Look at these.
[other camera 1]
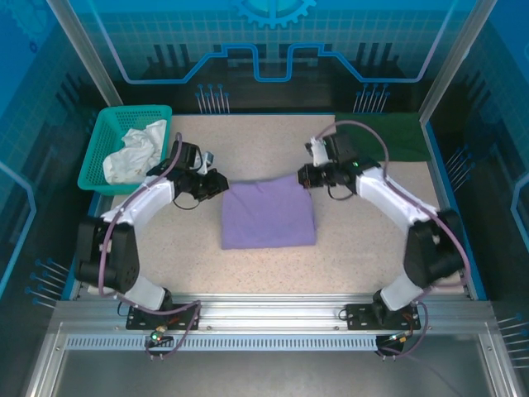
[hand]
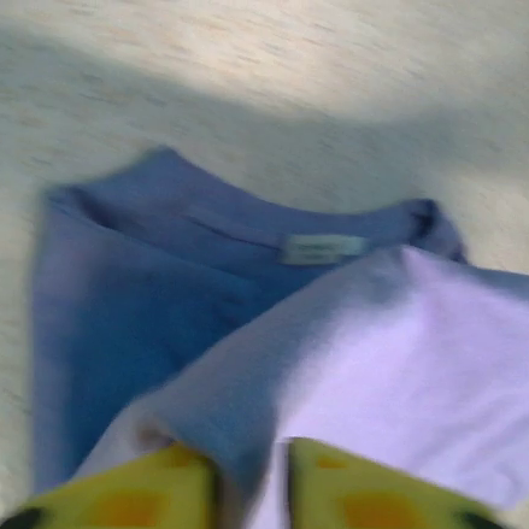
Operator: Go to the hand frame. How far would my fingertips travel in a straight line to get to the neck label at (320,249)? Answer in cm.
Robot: 16 cm
